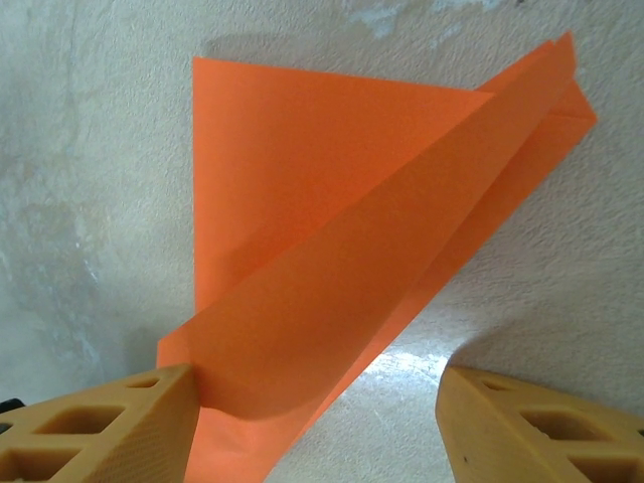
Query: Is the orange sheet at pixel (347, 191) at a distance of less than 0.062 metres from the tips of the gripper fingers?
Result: yep
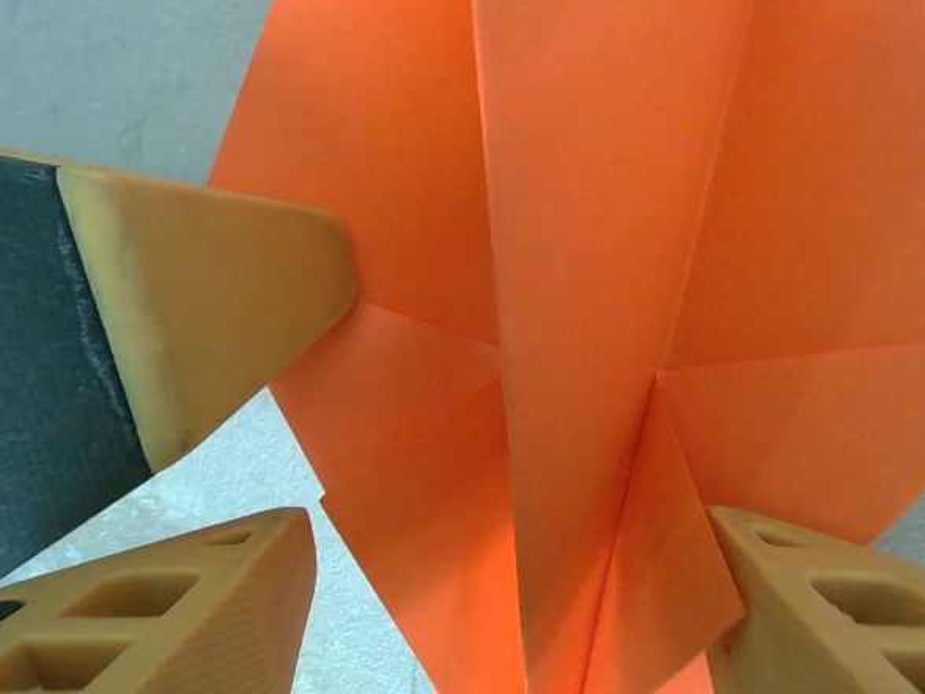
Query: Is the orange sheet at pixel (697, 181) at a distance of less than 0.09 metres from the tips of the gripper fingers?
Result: yep
